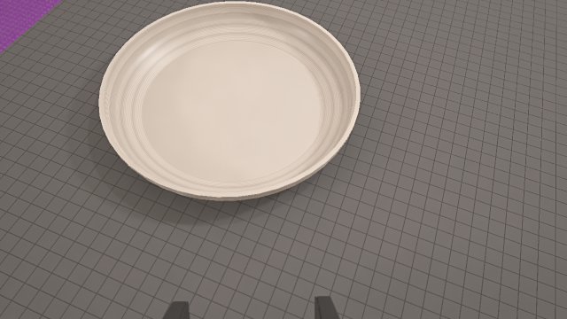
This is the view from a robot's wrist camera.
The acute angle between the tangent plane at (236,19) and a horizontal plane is 50 deg.
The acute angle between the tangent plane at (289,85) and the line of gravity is 90 deg.
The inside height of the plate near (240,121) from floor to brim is 1.9 cm.
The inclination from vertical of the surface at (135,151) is 50 deg.
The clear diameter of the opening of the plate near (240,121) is 14.8 cm.
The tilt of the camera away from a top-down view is 32 deg.
